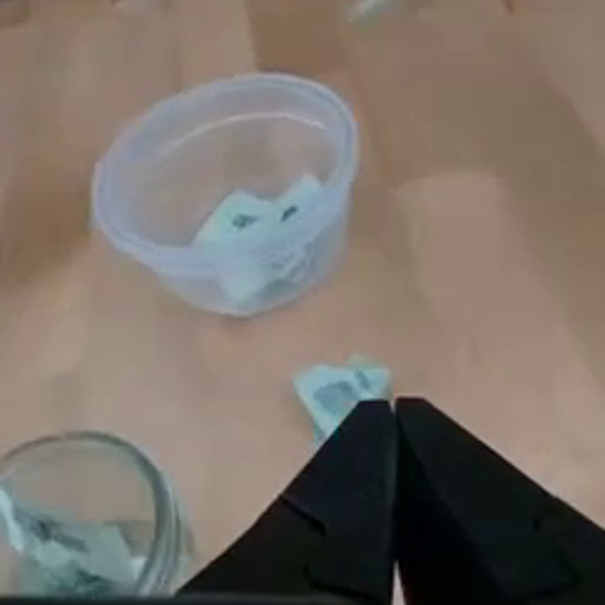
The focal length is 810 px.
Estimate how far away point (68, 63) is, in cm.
48.2
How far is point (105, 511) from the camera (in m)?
0.235
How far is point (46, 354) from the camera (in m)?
0.332
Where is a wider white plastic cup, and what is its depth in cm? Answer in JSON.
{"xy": [255, 130], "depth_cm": 34.9}
